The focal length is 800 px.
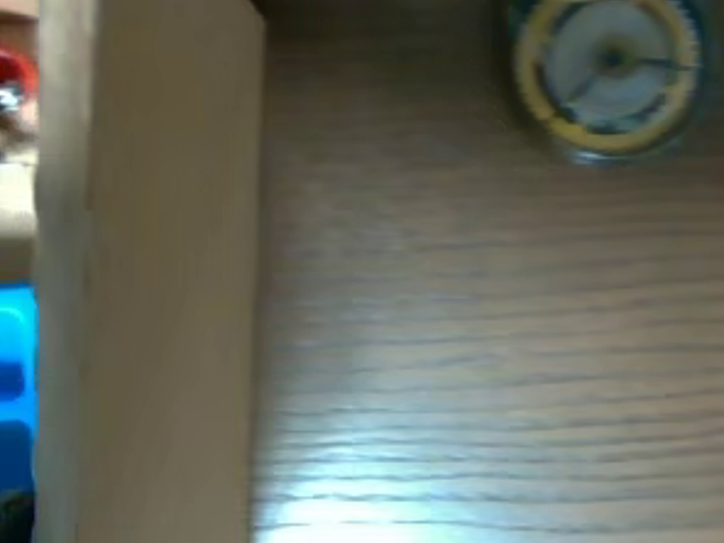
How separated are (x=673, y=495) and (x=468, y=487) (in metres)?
0.049

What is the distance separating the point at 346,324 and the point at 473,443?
41 mm

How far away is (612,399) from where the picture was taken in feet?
0.607

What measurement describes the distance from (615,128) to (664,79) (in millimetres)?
15

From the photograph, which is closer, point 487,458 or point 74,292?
point 74,292

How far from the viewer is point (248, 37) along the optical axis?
16.9 centimetres

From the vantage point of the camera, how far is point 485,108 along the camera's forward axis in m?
0.183

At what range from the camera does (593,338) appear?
0.184 m

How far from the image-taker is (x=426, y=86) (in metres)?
0.184

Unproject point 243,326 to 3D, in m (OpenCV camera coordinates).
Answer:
(-0.026, 0.012, 0.177)

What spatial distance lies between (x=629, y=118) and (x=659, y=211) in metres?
0.025

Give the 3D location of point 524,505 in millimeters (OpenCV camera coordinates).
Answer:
(39, 56, 188)

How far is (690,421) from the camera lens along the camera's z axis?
18.4 centimetres

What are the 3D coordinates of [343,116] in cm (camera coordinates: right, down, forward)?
(-0.4, -3.6, 18.5)

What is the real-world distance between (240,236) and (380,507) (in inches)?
2.89

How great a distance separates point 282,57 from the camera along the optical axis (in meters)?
0.185

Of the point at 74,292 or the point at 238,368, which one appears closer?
the point at 74,292

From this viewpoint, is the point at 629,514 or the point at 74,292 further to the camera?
the point at 629,514

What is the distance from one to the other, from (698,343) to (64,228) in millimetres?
148

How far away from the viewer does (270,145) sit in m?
0.187

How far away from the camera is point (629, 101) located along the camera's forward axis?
0.556ft
